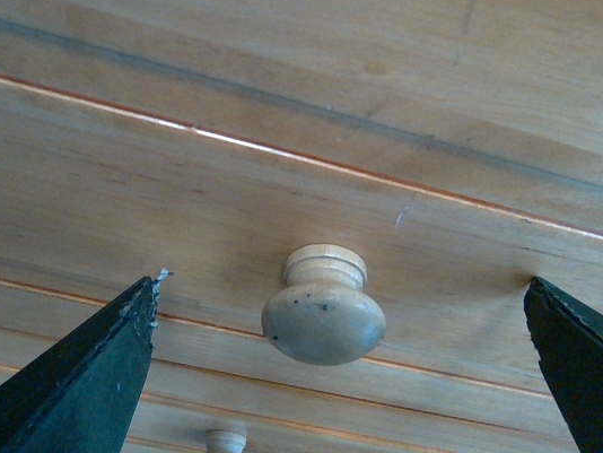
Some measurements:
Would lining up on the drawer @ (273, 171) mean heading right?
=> no
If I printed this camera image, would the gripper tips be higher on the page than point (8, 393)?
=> yes
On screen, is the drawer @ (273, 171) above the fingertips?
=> yes
